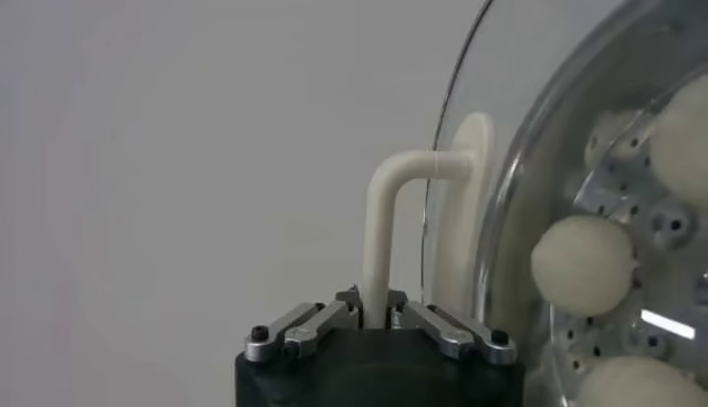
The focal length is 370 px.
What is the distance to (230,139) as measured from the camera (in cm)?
51.7

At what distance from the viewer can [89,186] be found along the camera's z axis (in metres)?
0.53

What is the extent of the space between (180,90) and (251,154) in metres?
0.13

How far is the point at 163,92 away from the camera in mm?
508

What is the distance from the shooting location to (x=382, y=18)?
1.604ft

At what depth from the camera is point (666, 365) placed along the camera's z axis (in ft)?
0.66

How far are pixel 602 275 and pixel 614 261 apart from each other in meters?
0.01

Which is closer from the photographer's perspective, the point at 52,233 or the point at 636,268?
the point at 636,268

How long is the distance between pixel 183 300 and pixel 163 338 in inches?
2.83

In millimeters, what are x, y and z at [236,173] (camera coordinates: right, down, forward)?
(-172, -46, 524)

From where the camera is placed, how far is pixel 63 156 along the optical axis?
519mm

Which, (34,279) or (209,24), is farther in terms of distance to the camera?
(34,279)

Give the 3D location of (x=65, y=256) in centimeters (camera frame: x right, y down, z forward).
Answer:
(-43.4, 7.6, 53.9)

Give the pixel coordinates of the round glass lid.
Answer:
(531,133)

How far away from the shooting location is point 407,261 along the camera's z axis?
54.6cm

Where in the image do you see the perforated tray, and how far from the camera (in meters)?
[652, 222], 0.239 meters

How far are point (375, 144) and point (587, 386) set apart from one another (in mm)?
372

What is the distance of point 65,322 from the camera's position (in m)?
0.55

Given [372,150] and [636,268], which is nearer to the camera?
[636,268]
